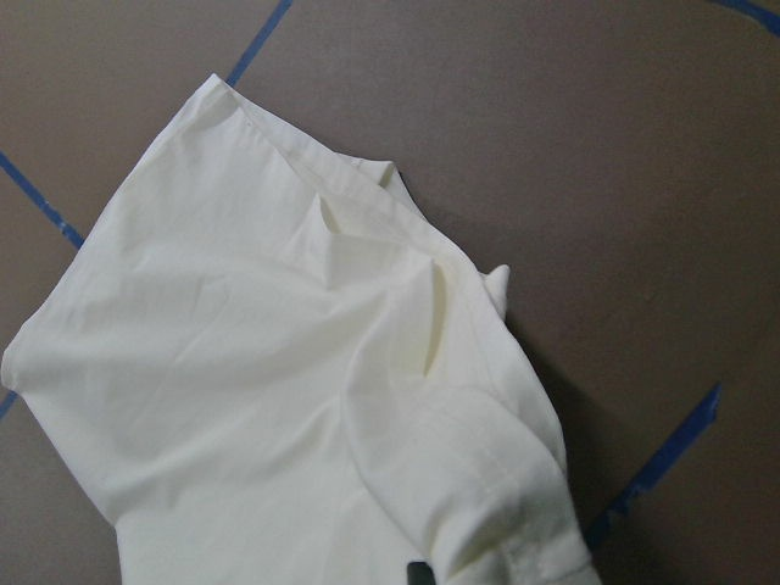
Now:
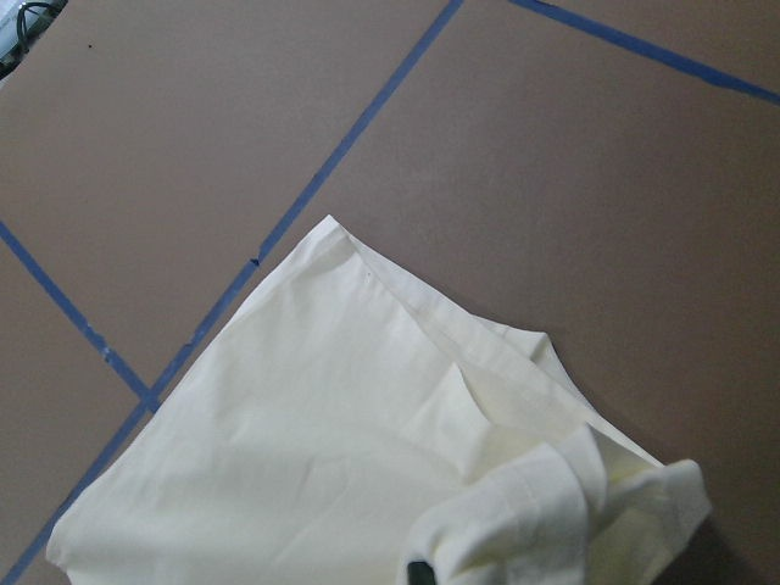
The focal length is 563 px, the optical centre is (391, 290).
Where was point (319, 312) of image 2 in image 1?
[209, 161]
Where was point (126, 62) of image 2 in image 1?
out of view
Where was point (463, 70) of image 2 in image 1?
out of view
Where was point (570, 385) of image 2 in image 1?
[412, 205]
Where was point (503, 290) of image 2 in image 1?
[361, 129]
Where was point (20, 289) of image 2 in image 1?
out of view
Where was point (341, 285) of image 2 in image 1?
[226, 135]
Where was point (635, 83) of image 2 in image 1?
out of view
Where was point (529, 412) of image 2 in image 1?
[376, 229]
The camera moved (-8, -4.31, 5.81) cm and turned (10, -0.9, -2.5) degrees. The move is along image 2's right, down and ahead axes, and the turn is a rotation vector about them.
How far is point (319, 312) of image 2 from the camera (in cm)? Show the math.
Same point in image 1: (209, 161)
Lens distortion: small
Without the rotation = (209, 161) rotated by (-10, 0.9, 2.5) degrees = (227, 254)
Parallax in x = 227 - 319 = -92 px
Pixels from centre = 227 - 391 = -164 px
Depth = (focal length * move right - pixels from centre * move ahead) / parallax = (563 * (-8) - (-164) * 5.81) / (-92) = (-4504 - (-952.84)) / (-92) = -3551.16 / (-92) = 38.6 cm
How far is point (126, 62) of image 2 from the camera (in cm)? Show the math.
Same point in image 1: out of view, so can't triangulate
Estimated depth: about 53.2 cm
